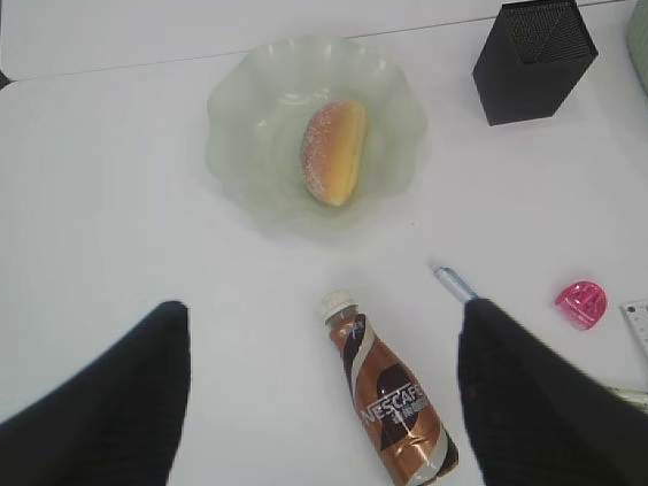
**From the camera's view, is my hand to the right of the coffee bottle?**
no

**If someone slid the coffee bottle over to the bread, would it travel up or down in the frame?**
up

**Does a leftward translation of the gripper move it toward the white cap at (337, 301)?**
no

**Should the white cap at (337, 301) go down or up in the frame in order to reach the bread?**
up

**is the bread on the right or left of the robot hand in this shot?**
right

